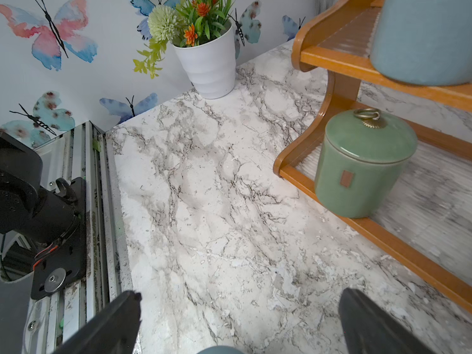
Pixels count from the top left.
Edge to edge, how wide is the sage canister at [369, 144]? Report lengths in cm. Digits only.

7.6

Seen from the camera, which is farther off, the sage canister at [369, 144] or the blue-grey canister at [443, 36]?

sage canister

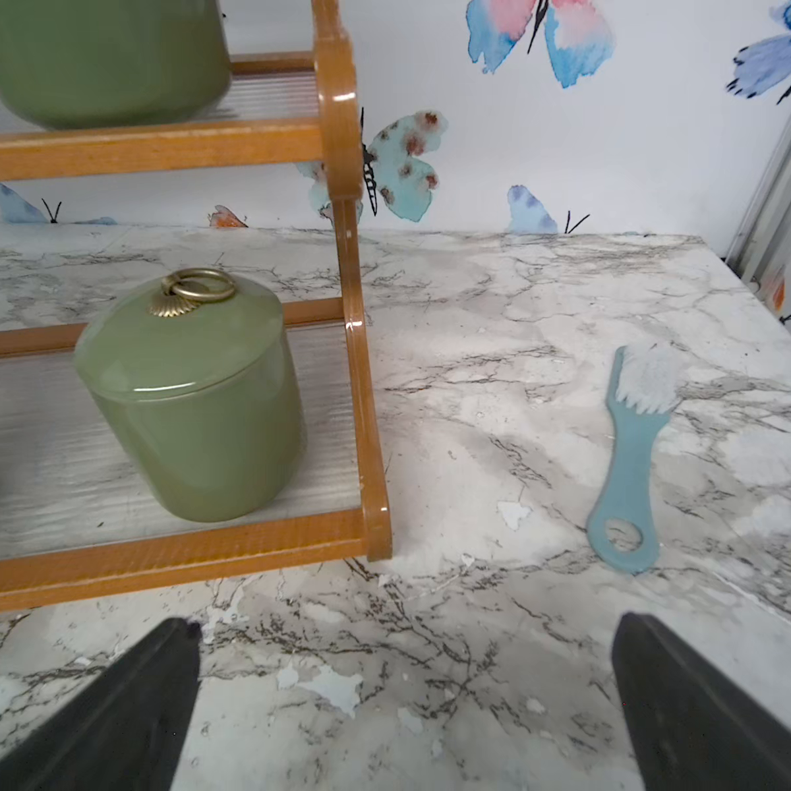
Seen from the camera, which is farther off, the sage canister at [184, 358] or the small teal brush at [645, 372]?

small teal brush

